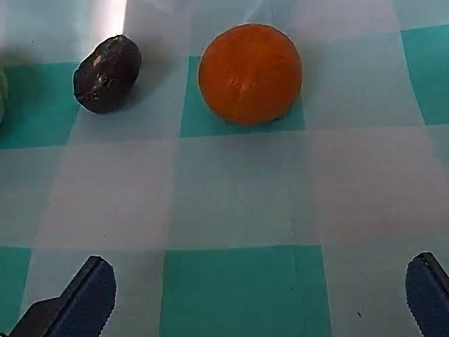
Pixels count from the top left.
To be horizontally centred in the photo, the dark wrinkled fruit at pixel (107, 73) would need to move right.
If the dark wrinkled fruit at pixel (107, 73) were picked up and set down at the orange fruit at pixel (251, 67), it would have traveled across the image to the right.
